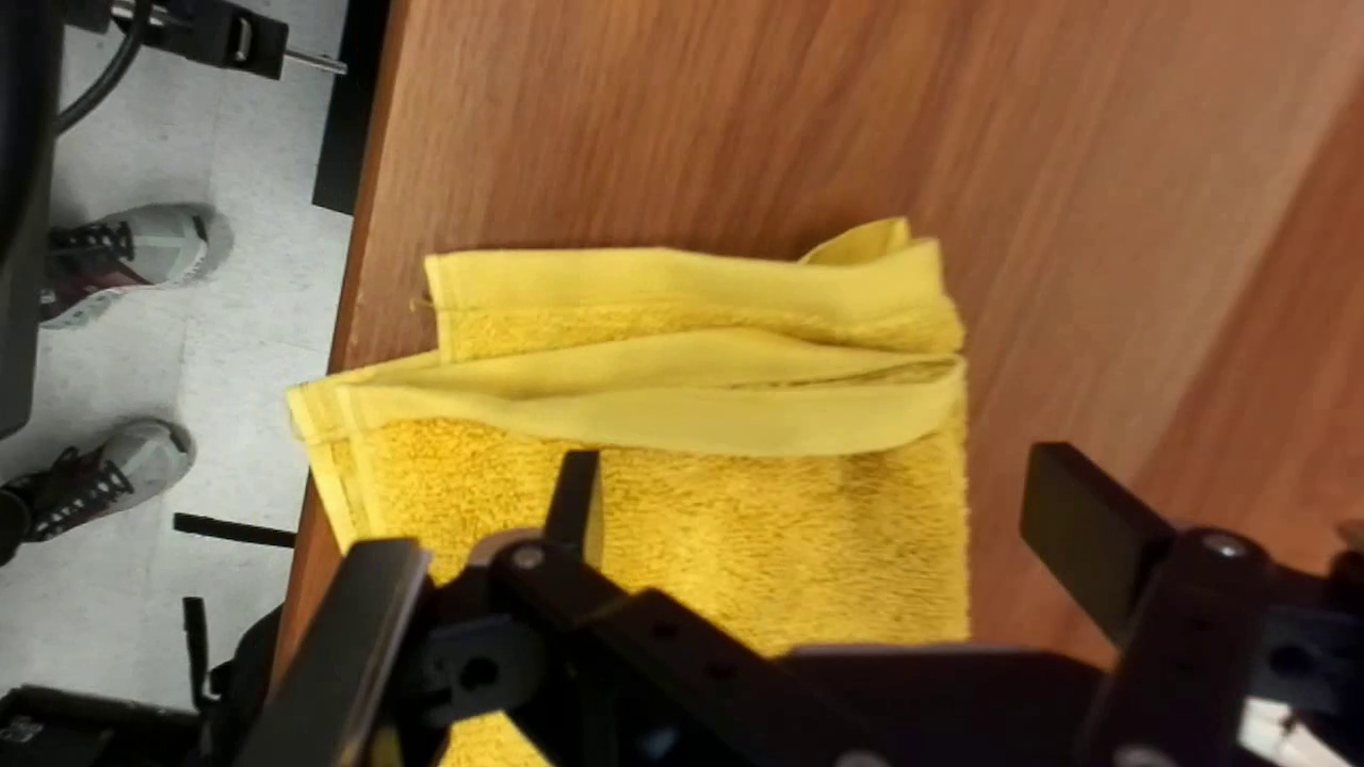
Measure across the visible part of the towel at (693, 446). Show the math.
Physical size ≈ 17.1 cm
Edge pixels: (314, 474), (964, 427)
Apparent size = √((964 - 314)² + (474 - 427)²) = 652 px
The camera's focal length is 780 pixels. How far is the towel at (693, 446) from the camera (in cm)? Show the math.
Depth = focal length · physical size / apparent size = 780 · 17.1 / 652 = 20.5 cm
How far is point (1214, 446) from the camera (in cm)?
23.4
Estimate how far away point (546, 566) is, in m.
0.11
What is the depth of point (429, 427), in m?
0.20
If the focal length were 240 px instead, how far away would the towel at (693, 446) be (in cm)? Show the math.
Depth = focal length · physical size / apparent size = 240 · 17.1 / 652 = 6.3 cm
